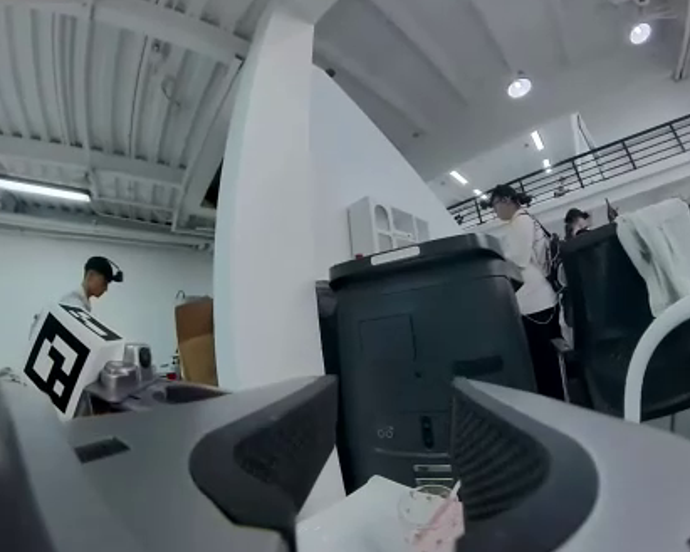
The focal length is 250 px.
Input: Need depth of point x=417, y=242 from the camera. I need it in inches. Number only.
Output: 95.8
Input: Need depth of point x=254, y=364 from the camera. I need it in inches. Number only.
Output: 23.2
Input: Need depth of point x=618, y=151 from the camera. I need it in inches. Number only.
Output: 113.6
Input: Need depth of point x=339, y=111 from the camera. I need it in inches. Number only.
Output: 110.3
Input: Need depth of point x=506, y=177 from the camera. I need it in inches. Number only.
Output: 208.1
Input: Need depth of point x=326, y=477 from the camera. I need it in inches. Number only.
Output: 24.6
